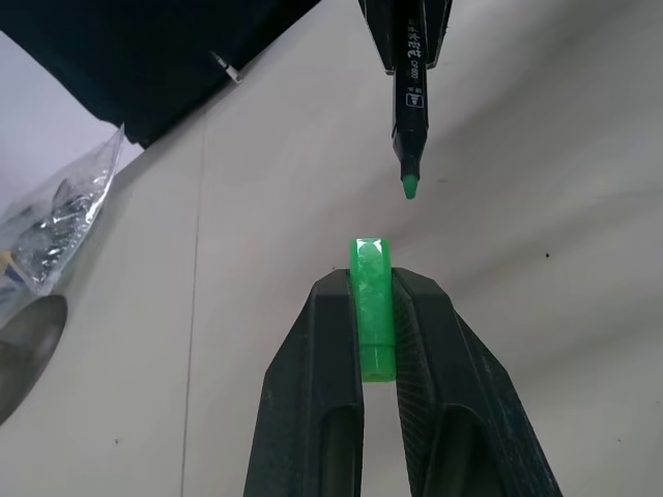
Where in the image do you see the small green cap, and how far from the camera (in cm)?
(370, 301), 9.1 cm

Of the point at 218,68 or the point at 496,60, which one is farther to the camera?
the point at 218,68

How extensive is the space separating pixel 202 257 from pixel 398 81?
25.8 centimetres

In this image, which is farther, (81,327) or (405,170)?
(81,327)

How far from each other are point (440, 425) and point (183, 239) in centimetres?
37.0

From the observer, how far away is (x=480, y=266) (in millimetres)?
179

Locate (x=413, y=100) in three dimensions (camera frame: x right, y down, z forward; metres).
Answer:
(0.027, -0.049, 0.133)

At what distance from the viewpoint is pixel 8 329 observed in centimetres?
48.8

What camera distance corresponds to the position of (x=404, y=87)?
134 mm

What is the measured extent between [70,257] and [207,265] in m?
0.229

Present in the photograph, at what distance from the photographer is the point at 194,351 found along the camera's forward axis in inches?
11.20

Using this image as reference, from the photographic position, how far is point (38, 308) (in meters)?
0.496

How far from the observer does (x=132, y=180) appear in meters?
0.613

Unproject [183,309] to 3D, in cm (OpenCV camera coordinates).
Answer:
(-11.7, 4.6, 32.2)

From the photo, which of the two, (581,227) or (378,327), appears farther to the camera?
(581,227)

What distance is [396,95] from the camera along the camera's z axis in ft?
0.442

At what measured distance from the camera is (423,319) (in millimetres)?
73

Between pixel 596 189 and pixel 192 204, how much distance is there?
1.196ft
